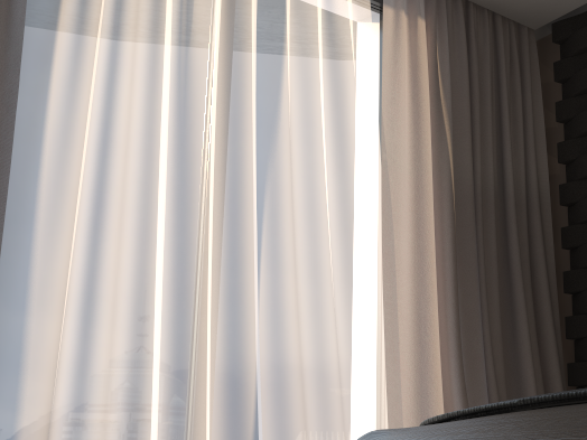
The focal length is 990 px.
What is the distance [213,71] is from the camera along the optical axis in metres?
3.44

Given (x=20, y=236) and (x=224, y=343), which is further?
(x=224, y=343)

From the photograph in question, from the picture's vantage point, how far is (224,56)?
11.8 feet

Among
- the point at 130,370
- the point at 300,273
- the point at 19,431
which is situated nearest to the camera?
the point at 19,431

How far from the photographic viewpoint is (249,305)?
3.37m

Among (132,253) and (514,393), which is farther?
(514,393)

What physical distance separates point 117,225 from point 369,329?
1066 millimetres

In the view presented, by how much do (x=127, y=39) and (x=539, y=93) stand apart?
2.11 m

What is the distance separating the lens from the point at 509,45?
4497 mm

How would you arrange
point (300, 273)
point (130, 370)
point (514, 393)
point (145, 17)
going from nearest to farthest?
point (130, 370)
point (145, 17)
point (300, 273)
point (514, 393)

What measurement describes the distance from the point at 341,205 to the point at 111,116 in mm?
968

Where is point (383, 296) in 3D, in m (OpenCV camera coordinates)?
(0.34, 0.29, 3.78)

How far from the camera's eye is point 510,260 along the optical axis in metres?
4.15

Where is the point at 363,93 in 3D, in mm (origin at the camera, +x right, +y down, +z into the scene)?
(279, -507, 3944)

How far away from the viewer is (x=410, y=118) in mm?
4036

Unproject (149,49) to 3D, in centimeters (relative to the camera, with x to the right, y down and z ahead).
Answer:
(-47, -57, 335)

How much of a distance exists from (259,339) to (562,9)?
216 centimetres

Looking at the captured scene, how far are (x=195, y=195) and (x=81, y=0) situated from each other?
2.34ft

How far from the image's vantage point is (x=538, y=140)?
4.48 metres

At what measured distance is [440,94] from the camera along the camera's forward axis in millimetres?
4104

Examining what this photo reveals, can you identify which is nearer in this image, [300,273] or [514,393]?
[300,273]

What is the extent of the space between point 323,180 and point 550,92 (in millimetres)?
1522

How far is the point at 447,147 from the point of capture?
403cm
